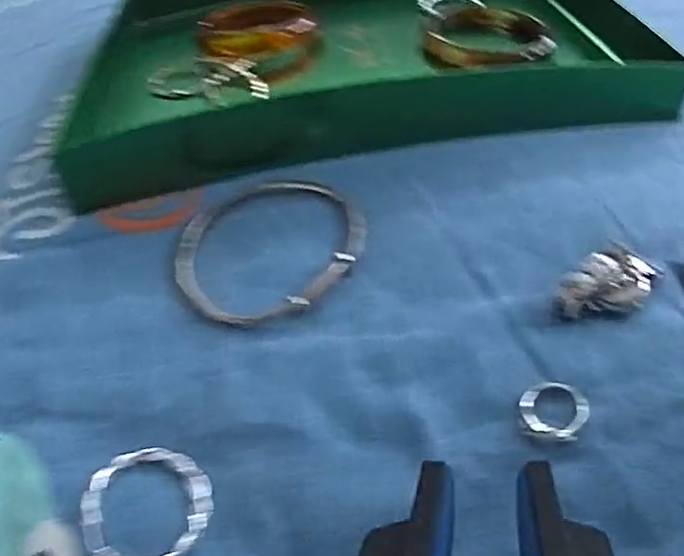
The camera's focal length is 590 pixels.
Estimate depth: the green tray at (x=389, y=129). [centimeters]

Around 24.4 cm.

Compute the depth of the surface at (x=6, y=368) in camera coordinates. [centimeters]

19.9 cm.

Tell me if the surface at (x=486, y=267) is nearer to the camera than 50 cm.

yes

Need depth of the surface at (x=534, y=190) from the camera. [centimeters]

Estimated at 22.5 cm.

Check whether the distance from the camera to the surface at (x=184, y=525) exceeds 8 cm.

yes

